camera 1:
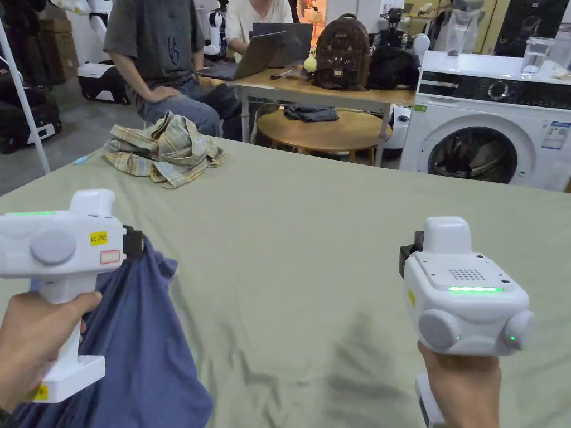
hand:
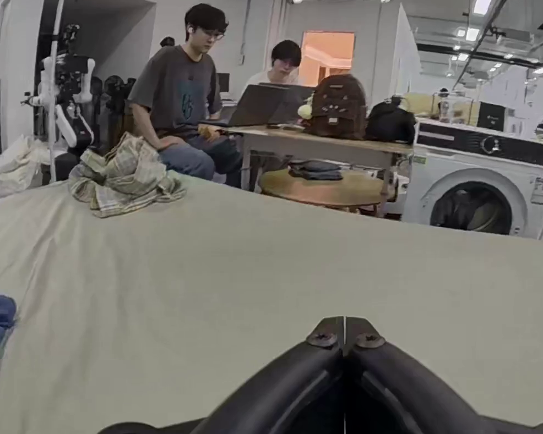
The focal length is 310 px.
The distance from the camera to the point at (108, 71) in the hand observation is 4.683 meters.
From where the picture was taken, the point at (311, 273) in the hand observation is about 0.553 meters away.
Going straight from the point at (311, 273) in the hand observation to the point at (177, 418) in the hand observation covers 0.345 meters.
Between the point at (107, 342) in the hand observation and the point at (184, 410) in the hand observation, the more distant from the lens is the point at (107, 342) in the hand observation.
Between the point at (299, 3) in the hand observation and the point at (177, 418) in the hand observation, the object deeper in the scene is the point at (299, 3) in the hand observation.
